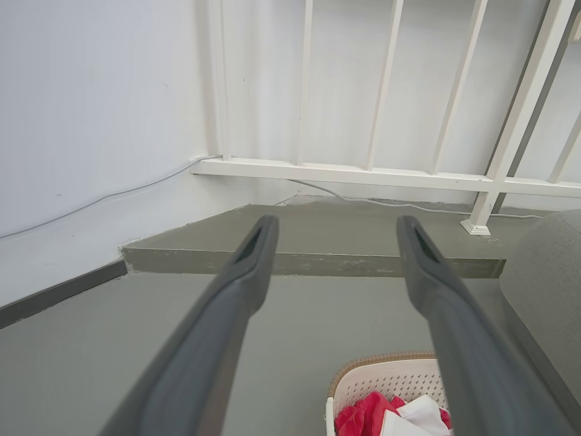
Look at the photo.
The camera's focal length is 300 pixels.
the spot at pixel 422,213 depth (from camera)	38.2 in
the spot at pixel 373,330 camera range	26.1 in
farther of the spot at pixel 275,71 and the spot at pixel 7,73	The spot at pixel 275,71
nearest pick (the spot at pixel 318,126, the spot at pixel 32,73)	The spot at pixel 32,73
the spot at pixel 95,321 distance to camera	26.9 in
